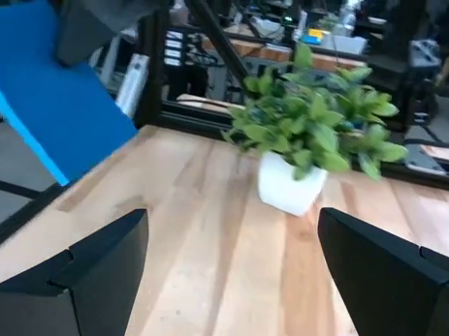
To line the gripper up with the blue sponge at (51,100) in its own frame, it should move 10 cm to the left and 3 cm up.
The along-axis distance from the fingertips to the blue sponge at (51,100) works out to 9 cm.
